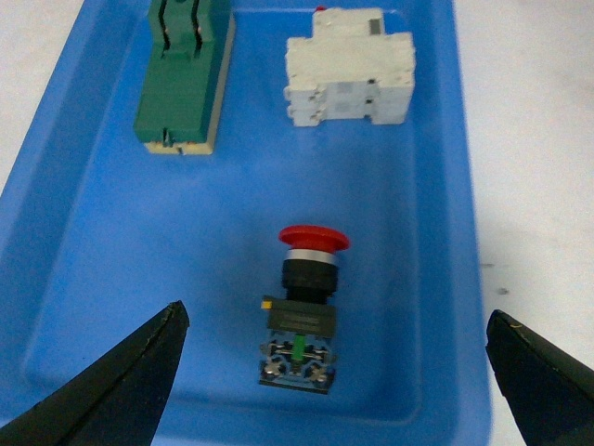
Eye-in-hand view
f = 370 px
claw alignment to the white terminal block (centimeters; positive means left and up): (-2.2, +4.0)
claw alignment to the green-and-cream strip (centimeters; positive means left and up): (+8.1, +3.4)
